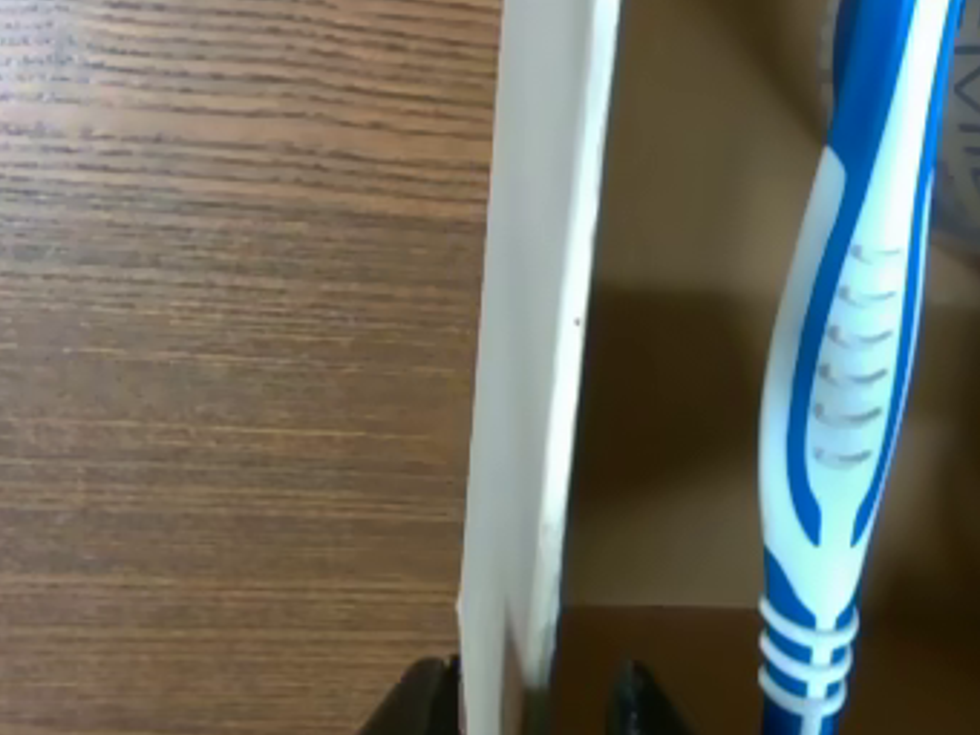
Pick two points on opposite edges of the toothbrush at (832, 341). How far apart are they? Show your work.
True size ≈ 1.1 cm
Edges: (776, 331), (912, 356)
Size in pixels = √((912 − 776)² + (356 − 331)²) = 138 px
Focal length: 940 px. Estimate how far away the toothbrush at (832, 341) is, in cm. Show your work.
Depth = focal length × true size ÷ size in pixels = 940 × 1.1 ÷ 138 = 7.5 cm
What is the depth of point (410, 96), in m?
0.177
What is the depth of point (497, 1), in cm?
17.4
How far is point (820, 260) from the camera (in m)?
0.077
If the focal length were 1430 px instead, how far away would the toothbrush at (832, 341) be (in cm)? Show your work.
Depth = focal length × true size ÷ size in pixels = 1430 × 1.1 ÷ 138 = 11.4 cm
